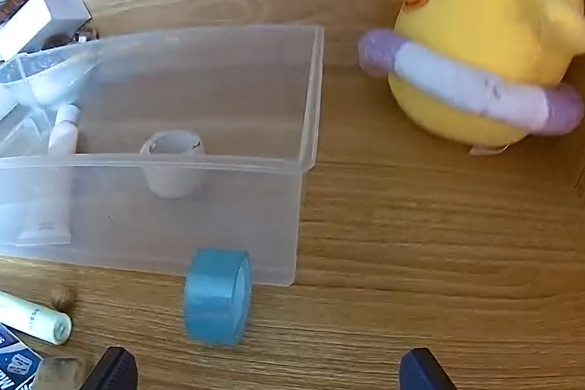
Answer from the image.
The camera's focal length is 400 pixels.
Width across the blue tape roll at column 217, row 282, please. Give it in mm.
The blue tape roll at column 217, row 282 is approximately 25 mm in width.

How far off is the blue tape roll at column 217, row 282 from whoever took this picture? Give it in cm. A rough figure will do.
The range from the camera to the blue tape roll at column 217, row 282 is 14 cm.

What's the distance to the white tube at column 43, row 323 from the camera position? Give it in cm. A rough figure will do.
Along the camera's viewing axis, the white tube at column 43, row 323 is 16 cm out.

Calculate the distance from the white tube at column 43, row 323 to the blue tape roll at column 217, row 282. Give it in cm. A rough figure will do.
The real-world distance between the white tube at column 43, row 323 and the blue tape roll at column 217, row 282 is approximately 9 cm.

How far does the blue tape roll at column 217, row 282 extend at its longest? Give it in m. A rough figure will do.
Based on the photo, the length of the blue tape roll at column 217, row 282 is estimated at 0.04 m.

